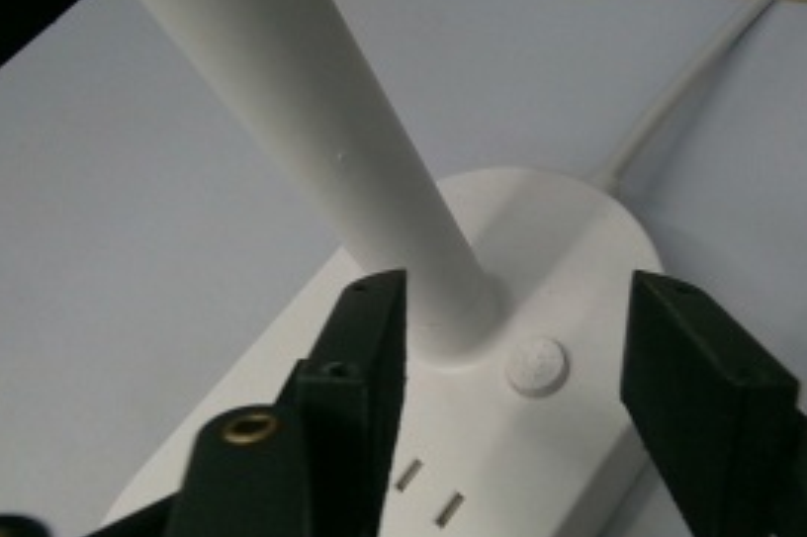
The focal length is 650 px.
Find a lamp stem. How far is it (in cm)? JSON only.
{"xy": [315, 111], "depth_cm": 9.7}
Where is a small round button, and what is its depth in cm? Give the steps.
Location: (538, 363)
Opposite edges: (505, 367), (565, 367)
Size in the image = 565 - 505 = 60 px
Actual size: about 1.3 cm
Distance = focal length * actual size / size in the image = 650 * 1.3 / 60 = 14.1 cm
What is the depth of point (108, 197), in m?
0.31
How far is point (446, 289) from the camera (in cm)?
13.6
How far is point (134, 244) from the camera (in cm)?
28.0
